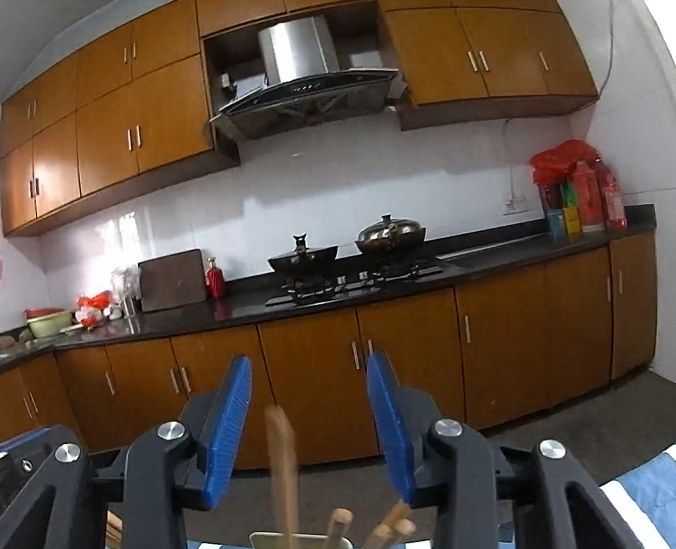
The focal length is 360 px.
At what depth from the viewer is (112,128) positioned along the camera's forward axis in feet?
4.787

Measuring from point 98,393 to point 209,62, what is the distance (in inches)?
68.41

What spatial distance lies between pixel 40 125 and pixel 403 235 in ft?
7.133

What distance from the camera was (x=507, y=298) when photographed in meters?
1.299

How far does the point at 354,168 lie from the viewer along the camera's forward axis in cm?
183.0

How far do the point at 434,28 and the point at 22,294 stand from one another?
2.899 m

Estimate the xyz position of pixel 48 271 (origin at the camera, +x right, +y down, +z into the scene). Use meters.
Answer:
(-2.054, -0.020, 1.942)

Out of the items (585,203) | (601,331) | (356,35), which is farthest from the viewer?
(356,35)

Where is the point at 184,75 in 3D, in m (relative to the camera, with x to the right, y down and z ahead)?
(-0.726, -0.971, 1.426)

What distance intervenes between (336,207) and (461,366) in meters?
1.013

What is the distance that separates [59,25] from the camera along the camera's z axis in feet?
4.313

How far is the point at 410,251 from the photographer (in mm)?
1534

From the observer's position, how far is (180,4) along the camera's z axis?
1.379 metres

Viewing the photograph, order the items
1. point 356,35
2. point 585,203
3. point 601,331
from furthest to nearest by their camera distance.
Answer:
point 356,35 > point 585,203 > point 601,331

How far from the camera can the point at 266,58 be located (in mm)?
1505

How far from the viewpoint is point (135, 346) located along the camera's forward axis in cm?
135.2

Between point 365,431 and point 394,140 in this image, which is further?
point 394,140

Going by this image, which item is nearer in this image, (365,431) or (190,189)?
(365,431)

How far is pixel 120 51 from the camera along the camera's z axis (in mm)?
1410

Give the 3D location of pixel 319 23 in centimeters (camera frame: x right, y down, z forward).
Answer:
(-6.6, -124.1, 145.8)

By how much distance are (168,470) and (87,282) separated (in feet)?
8.071

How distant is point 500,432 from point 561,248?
0.841 meters

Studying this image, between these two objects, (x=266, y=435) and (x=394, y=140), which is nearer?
(x=266, y=435)
